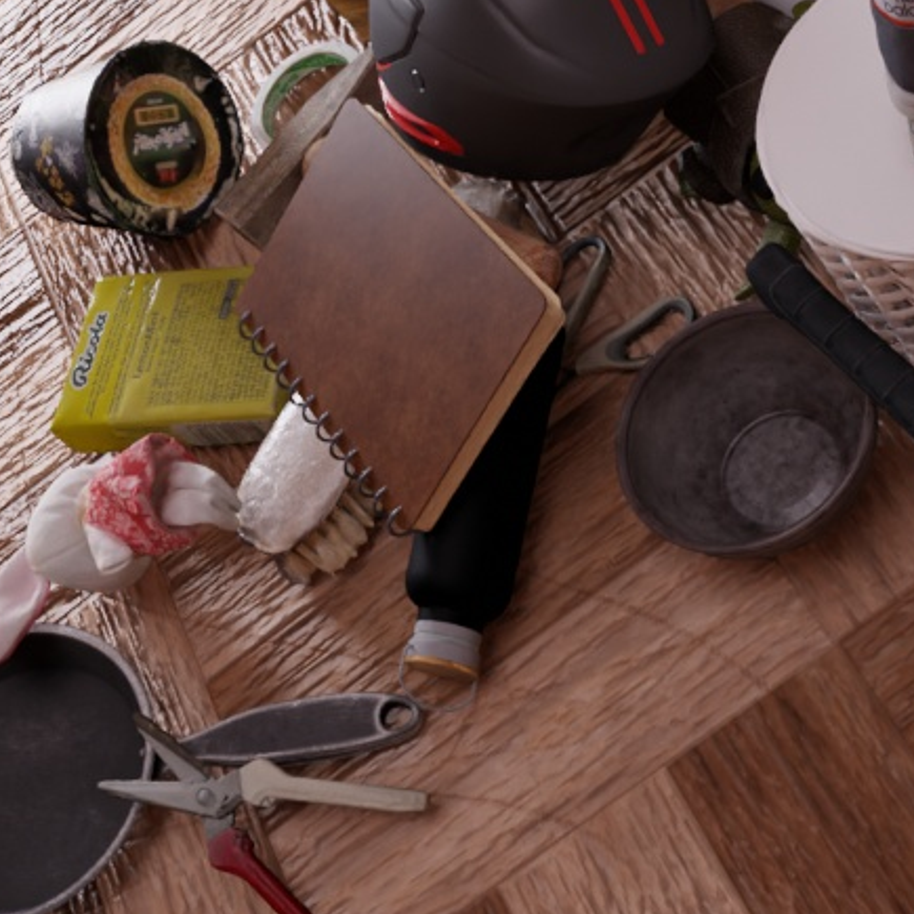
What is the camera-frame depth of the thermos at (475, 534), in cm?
109.6
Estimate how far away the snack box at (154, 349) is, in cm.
126.8
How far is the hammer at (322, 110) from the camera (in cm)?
117.6
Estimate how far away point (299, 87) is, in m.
1.339
